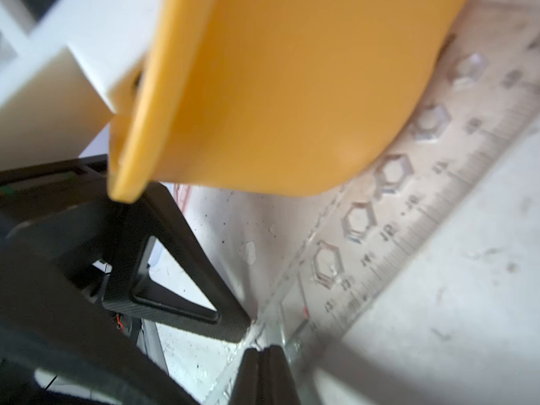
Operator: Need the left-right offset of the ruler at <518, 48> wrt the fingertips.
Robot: Right: 55 mm
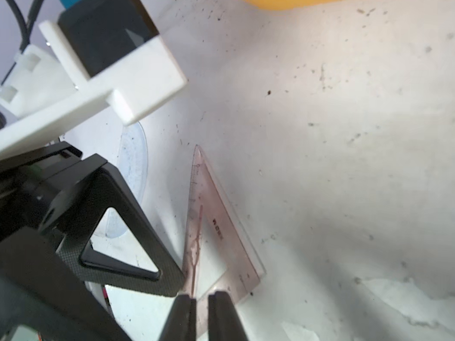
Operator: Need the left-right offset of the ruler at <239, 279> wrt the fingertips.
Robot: Right: 20 mm
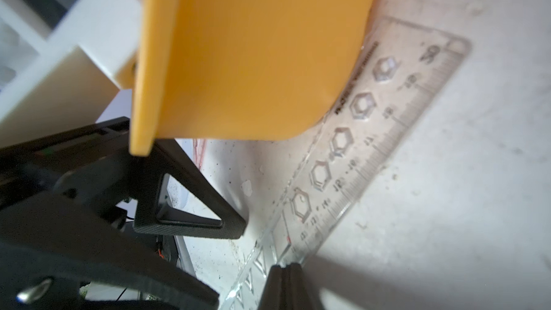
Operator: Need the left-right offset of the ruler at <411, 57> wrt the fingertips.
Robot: Right: 38 mm
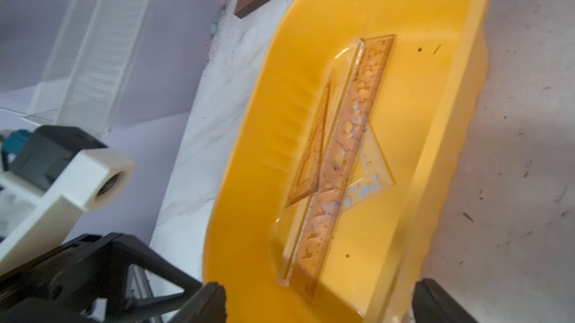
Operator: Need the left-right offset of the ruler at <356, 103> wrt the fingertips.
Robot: Right: 33 mm
